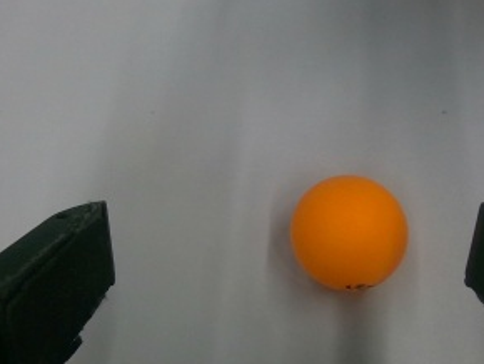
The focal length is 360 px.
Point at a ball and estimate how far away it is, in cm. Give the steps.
Pixel: (349, 232)
Endpoints: (291, 232), (408, 232)
Span in the image = 408 − 291 = 117 px
Physical span ≈ 3.9 cm
Distance from the camera = focal length × physical span ÷ span in the image = 360 × 3.9 ÷ 117 = 12.0 cm
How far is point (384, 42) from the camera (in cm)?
17.7
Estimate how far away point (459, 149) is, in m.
0.157
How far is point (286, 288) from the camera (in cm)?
14.9
